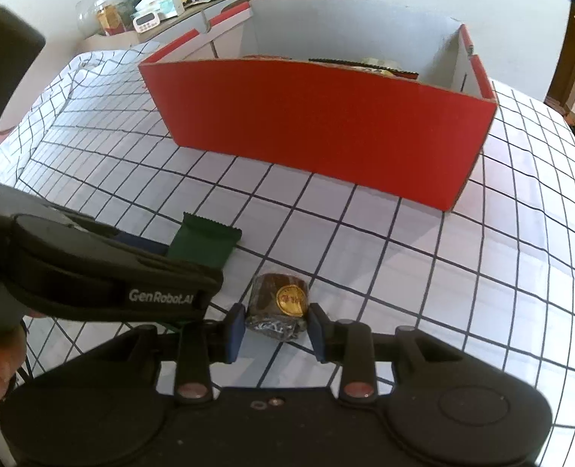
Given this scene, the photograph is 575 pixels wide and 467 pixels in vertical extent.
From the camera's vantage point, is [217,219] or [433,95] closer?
[433,95]

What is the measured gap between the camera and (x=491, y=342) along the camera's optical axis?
0.481ft

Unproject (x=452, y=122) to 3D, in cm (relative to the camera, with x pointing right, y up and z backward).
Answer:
(9.6, 6.5, -13.4)

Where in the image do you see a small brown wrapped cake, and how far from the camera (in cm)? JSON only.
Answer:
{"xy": [278, 300], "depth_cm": 13.6}

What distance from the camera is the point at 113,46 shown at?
1.841ft

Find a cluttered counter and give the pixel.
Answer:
[146,15]

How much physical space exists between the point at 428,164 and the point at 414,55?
0.207 meters

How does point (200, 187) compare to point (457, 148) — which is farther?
point (200, 187)

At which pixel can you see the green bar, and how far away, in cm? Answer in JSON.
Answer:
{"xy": [203, 241], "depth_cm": 21.2}

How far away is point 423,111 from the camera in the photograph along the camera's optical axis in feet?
0.454

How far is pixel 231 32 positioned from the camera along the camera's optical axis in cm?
28.2

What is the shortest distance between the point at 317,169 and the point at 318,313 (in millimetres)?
145

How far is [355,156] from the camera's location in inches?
7.84

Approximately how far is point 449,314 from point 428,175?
98 mm

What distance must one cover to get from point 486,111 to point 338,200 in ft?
0.435

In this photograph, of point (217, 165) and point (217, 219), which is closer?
point (217, 219)

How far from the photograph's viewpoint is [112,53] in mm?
550

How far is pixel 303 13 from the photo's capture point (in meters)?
0.281

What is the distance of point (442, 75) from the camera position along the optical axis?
10.70 inches

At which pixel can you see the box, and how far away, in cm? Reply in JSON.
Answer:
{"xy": [321, 129], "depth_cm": 18.9}

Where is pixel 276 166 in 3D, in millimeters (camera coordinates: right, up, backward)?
(-10, 61, -249)
